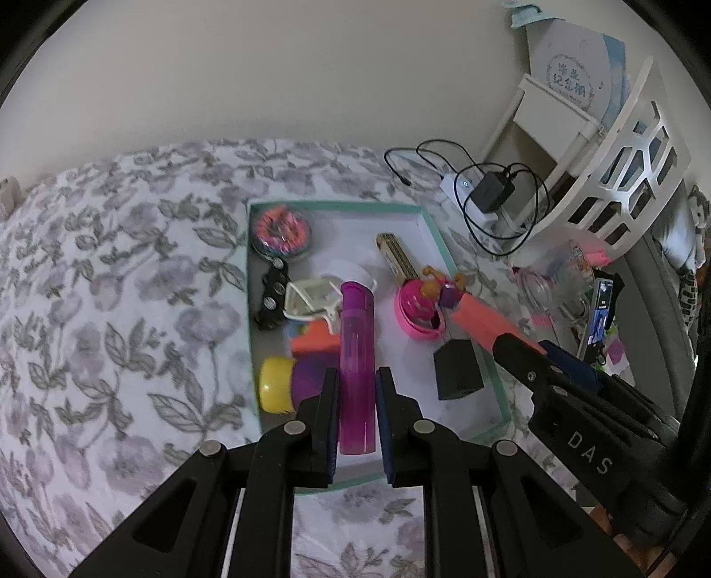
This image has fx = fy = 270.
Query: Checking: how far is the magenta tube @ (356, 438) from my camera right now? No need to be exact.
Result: About 11 centimeters.
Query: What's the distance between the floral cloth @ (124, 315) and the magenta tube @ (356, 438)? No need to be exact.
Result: About 27 centimeters.
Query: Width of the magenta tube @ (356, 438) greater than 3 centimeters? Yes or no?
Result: No.
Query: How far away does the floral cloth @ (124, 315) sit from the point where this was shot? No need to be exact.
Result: About 21 centimeters.
